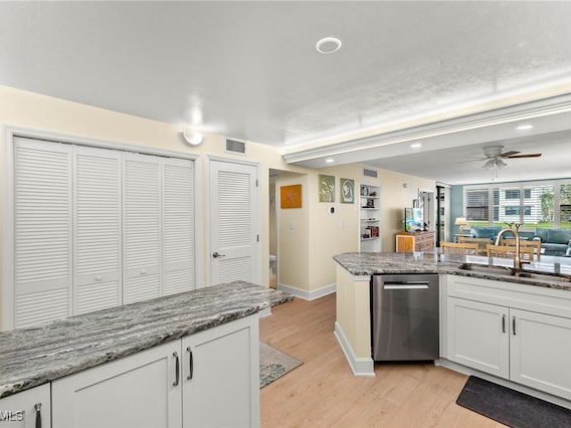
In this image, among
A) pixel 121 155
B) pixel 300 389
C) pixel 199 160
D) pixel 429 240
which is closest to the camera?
pixel 300 389

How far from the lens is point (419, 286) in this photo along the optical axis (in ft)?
8.48

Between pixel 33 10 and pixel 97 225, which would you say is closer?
pixel 33 10

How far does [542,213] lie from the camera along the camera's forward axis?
8621 millimetres

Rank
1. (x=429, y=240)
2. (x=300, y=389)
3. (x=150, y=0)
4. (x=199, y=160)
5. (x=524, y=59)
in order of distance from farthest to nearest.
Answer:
(x=429, y=240), (x=199, y=160), (x=300, y=389), (x=524, y=59), (x=150, y=0)

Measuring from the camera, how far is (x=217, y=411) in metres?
1.32

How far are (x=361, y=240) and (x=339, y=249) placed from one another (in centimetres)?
90

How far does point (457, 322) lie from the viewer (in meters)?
2.53

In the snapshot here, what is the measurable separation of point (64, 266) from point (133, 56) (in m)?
1.84

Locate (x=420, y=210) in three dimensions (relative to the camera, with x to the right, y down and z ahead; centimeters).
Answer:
(353, -9, 767)

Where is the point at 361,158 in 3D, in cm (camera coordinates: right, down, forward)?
(102, -76, 395)

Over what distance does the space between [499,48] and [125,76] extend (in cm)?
248

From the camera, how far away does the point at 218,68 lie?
1977mm

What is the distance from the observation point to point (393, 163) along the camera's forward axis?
5.66m

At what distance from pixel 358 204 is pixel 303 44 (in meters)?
4.35

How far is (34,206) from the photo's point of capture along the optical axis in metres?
2.27

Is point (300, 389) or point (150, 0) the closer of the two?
point (150, 0)

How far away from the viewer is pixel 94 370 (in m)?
0.95

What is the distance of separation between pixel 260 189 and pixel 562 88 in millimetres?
3109

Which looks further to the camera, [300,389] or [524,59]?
[300,389]

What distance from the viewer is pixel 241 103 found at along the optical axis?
261 cm

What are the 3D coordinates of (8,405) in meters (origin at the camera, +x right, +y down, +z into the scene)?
(-0.78, 0.54, 0.78)

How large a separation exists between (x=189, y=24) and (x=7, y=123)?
178cm
